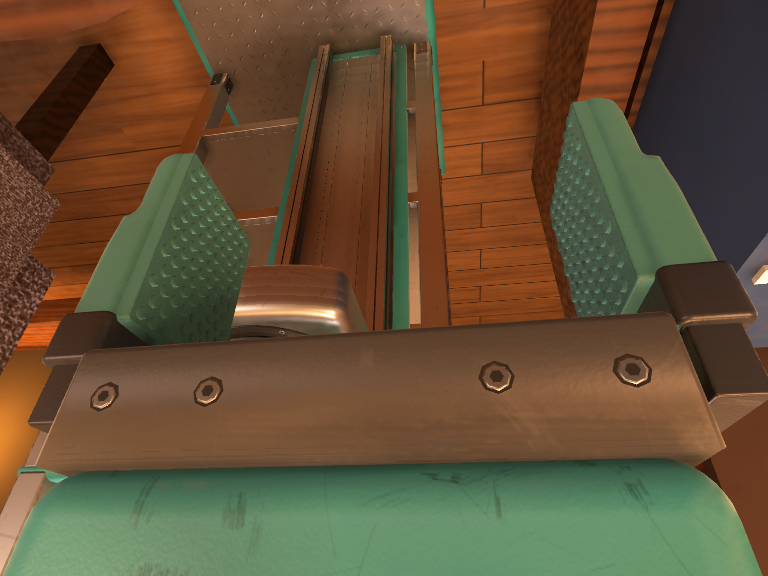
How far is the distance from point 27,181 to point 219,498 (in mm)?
1000

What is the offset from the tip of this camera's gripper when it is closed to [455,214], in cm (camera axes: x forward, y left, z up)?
(153.5, -26.4, 24.2)

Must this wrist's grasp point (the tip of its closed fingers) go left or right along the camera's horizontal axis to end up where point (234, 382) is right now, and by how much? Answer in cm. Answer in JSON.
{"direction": "left", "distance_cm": 2.3}

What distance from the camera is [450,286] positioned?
80.21 inches

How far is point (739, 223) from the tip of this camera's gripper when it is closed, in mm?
642

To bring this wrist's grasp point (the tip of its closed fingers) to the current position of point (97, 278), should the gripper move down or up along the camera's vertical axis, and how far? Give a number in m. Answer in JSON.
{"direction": "down", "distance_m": 0.028}

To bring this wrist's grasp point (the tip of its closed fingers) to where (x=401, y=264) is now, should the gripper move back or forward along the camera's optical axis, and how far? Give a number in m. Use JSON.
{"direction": "forward", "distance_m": 0.524}

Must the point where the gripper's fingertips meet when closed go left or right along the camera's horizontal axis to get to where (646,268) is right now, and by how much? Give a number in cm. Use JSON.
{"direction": "right", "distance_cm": 4.5}

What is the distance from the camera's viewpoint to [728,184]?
1.946 feet

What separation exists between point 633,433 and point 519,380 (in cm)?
1.5

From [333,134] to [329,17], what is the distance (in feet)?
1.052

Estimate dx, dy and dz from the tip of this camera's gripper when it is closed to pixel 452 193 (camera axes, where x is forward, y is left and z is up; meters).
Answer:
(1.451, -0.240, 0.302)

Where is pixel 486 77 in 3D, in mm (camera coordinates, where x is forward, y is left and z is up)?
(1232, -281, 576)

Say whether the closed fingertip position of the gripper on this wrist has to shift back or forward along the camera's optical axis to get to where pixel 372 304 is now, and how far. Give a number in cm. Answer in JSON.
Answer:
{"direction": "forward", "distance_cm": 45.5}

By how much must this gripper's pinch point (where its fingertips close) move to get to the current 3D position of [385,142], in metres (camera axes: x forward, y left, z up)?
(0.644, -0.003, 0.220)

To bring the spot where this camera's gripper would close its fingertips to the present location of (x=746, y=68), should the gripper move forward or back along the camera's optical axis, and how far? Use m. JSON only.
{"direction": "forward", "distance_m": 0.414}

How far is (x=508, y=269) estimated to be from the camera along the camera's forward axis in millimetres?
1925

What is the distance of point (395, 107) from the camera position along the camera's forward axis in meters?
0.881

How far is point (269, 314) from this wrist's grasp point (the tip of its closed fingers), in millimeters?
244

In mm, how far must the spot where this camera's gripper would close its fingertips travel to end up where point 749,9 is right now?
659
